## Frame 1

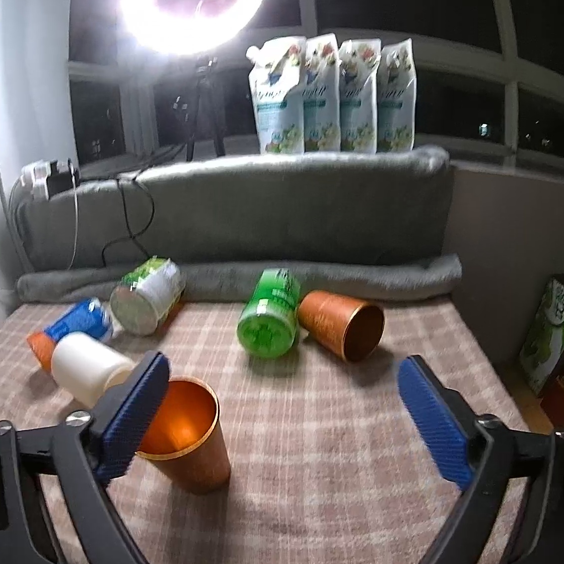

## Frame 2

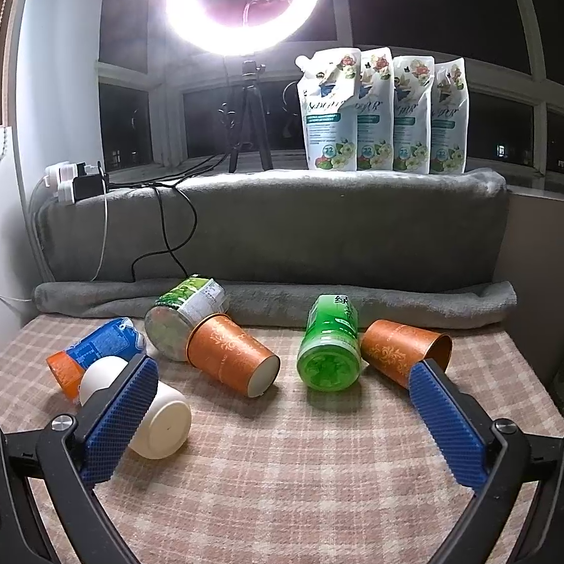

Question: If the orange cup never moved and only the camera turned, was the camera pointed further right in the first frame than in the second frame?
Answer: no

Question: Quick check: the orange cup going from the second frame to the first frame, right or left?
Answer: right

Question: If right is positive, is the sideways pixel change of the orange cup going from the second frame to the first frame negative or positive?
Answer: positive

